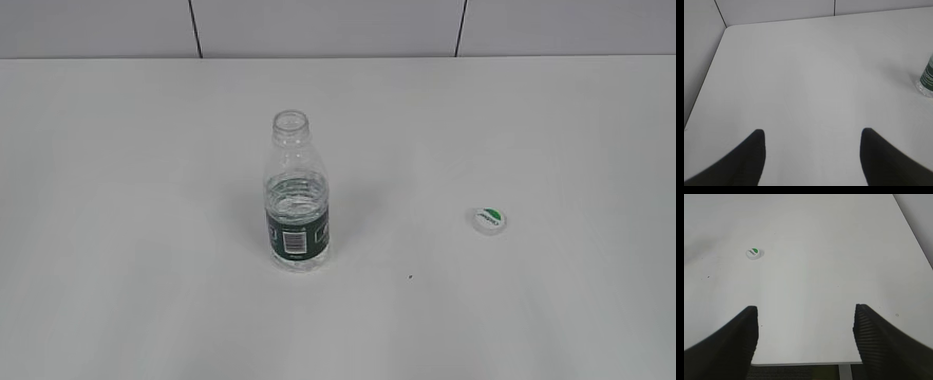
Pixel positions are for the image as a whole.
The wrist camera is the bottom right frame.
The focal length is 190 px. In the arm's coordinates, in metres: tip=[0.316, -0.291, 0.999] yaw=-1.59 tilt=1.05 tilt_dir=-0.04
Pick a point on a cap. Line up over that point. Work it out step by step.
Cap: pixel (753, 253)
Where the gripper would land: (801, 379)
Gap right in the picture: about -0.113 m
Gap up in the picture: about 0.270 m
Picture right, in the arm's axes = (cos(yaw), sin(yaw)) = (cos(-1.59), sin(-1.59)) = (-0.019, -1.000)
Picture up, in the arm's axes = (-sin(yaw), cos(yaw)) = (1.000, -0.019)
Move = gap right * picture right + gap up * picture up = -0.113 * (-0.019, -1.000) + 0.270 * (1.000, -0.019) = (0.272, 0.108) m
Target = tip + move = (0.316, -0.291) + (0.272, 0.108) = (0.588, -0.183) m
Length of the move = sqrt(0.272^2 + 0.108^2) = 0.293 m
Lined up before the move (within 0.02 m)? 0.293 >= 0.02, so no
